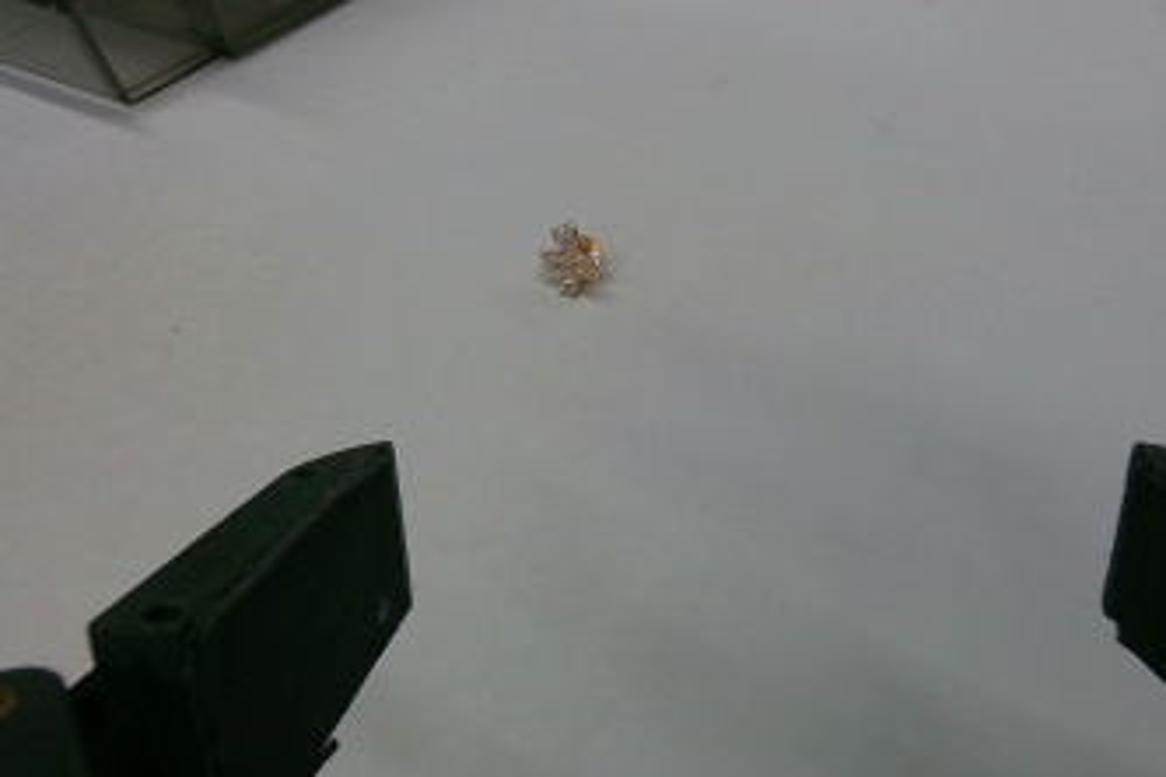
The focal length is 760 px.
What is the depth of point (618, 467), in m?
0.157
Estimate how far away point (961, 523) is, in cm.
14.8
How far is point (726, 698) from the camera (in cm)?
12.7
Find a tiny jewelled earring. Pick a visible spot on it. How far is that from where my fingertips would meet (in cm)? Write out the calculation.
Where the fingertips would meet: at (745, 464), depth ≈ 11.2 cm
Tiny jewelled earring: at (568, 264), depth ≈ 18.6 cm
Ahead = object depth − fingertip depth = 18.6 − 11.2 = 7.4 cm
Right of the fingertips ≈ -3.7 cm
Down from the fingertips ≈ -4.4 cm
Straight-line distance = √(ahead² + right² + down²) = √(7.4² + (-3.7)² + (-4.4)²) = 9.4 cm
